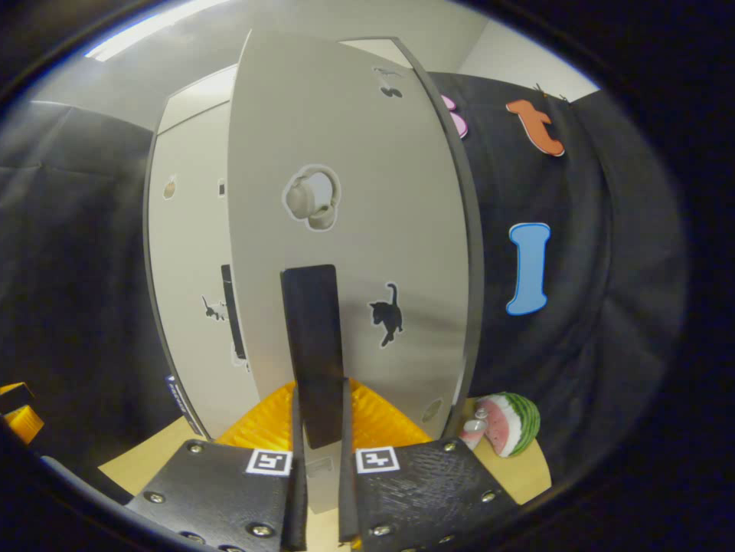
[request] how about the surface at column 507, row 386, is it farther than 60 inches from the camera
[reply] No
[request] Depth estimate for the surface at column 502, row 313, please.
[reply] 26.6 inches
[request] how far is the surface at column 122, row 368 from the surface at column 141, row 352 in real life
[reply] 4.4 inches
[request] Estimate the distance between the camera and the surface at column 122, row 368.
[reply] 17.4 inches
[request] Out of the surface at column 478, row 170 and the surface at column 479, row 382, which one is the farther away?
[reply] The surface at column 479, row 382
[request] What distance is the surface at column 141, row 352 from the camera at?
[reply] 21.4 inches
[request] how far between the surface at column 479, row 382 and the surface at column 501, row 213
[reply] 24.6 inches
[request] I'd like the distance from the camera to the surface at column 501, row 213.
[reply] 24.8 inches
